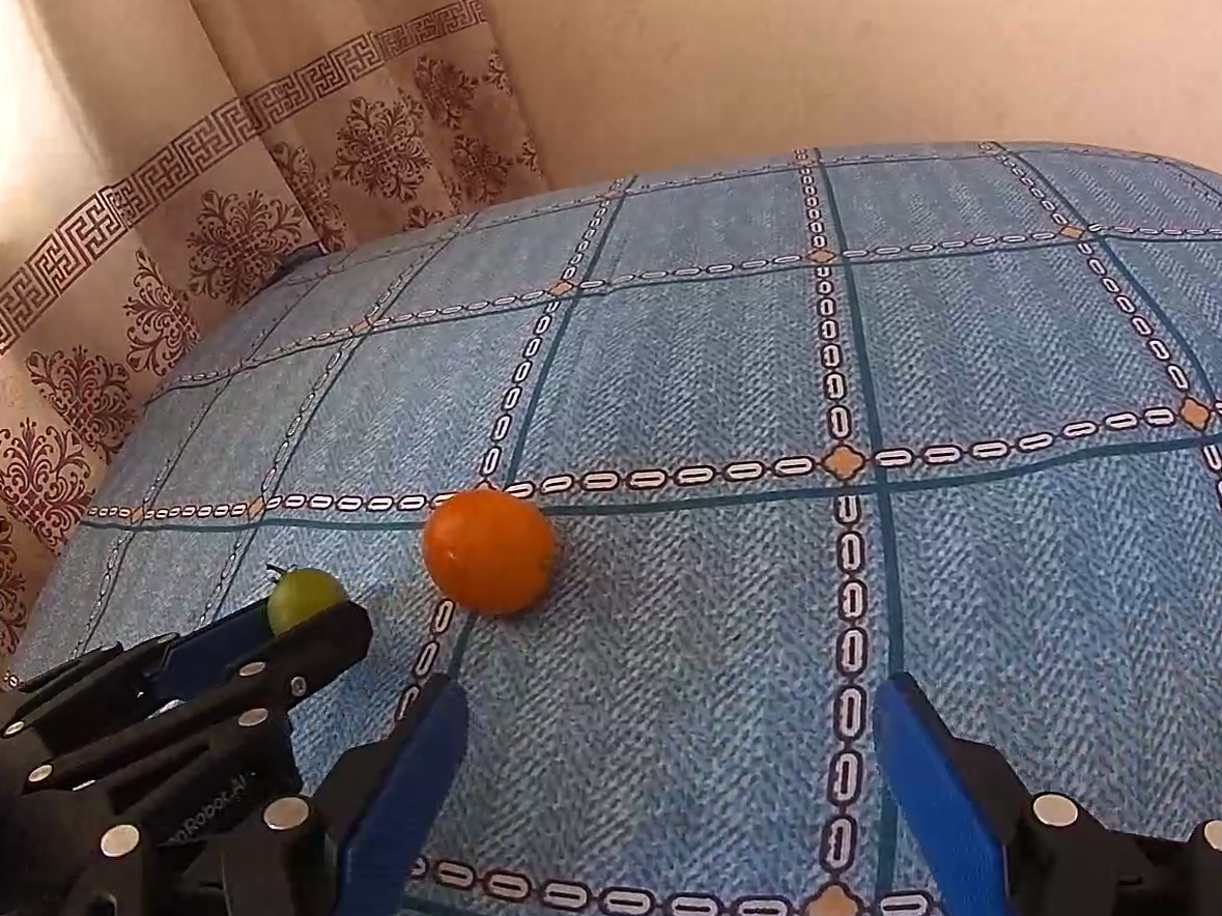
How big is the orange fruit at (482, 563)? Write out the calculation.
Real size ~ 3.4 cm
Edges: (465, 606), (510, 496)
Size in pixels = sqrt((510 - 465)**2 + (606 - 496)**2) = 119 px
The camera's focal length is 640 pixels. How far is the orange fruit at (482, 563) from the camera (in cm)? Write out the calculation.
Distance = focal length * real size / size in pixels = 640 * 3.4 / 119 = 18.3 cm
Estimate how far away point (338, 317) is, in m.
0.351
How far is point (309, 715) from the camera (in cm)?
18.3
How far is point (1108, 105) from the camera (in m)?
0.651
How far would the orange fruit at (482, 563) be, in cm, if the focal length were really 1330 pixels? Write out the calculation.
Distance = focal length * real size / size in pixels = 1330 * 3.4 / 119 = 38.0 cm
